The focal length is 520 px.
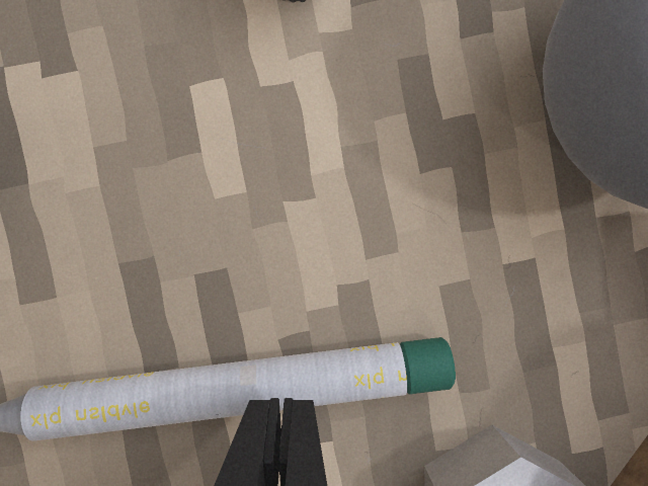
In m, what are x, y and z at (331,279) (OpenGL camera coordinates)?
(0.002, -0.010, -0.144)

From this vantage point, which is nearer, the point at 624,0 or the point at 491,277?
the point at 624,0

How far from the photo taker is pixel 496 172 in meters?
0.144

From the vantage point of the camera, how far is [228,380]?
13.2 cm

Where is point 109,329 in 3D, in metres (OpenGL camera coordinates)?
(-0.058, -0.024, -0.142)

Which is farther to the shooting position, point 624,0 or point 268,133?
point 268,133

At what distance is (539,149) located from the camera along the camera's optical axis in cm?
14.4

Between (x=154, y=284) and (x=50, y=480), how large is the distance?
0.202 ft

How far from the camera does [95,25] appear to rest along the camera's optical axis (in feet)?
0.454

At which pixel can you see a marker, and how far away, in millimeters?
[228,389], 131 millimeters

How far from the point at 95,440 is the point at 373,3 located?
14.1 centimetres

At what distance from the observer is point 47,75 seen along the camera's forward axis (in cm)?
13.9

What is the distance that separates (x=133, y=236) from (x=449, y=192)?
0.285 feet

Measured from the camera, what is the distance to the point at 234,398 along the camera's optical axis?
130mm

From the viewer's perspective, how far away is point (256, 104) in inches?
5.54

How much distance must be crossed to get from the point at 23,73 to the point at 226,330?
0.285 ft

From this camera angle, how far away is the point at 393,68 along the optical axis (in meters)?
0.142
